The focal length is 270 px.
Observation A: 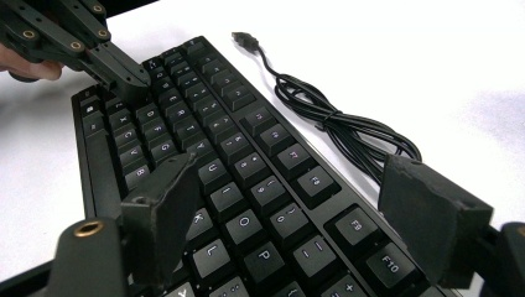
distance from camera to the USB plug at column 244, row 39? 256 mm
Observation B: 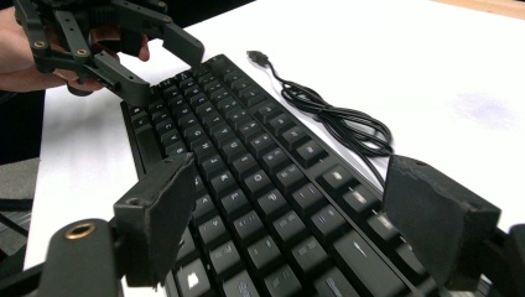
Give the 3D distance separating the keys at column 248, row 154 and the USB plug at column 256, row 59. 165 mm
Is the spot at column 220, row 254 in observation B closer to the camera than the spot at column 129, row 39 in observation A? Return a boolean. True
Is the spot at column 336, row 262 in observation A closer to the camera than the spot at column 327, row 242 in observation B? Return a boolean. True
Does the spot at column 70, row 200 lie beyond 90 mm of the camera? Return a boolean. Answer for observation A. True
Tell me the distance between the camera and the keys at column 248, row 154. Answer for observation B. 192 mm
